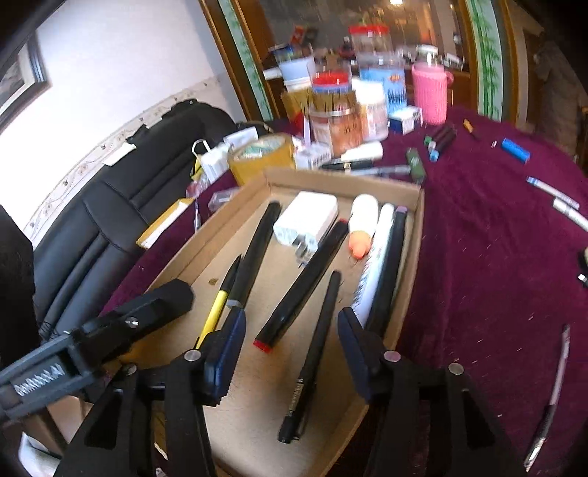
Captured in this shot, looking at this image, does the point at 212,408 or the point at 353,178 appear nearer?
the point at 212,408

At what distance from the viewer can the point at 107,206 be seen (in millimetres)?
769

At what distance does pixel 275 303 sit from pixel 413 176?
0.237m

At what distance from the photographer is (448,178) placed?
244mm

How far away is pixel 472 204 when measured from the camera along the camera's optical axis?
20.5cm

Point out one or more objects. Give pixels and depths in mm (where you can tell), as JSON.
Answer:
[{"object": "red-capped marker", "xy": [303, 282], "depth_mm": 182}, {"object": "white tube", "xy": [364, 220], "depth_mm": 199}, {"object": "white pens", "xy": [554, 191]}, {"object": "pink cup", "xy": [430, 91], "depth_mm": 308}, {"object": "black pen", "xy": [316, 352], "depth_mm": 146}]

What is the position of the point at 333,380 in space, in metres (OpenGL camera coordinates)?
(0.029, -0.088, -0.136)

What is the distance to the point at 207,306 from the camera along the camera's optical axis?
205mm

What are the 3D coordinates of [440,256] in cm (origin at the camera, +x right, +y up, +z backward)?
(14.1, -0.3, -17.9)

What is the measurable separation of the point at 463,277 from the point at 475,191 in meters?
0.150

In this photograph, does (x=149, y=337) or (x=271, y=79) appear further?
(x=271, y=79)

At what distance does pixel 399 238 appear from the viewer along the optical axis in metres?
0.189

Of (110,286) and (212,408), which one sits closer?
(212,408)

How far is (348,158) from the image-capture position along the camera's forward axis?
30.1 cm

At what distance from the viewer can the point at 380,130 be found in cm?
33.4

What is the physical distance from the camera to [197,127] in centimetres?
109.1

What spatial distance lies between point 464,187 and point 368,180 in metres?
0.150

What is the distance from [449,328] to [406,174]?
8.45 inches
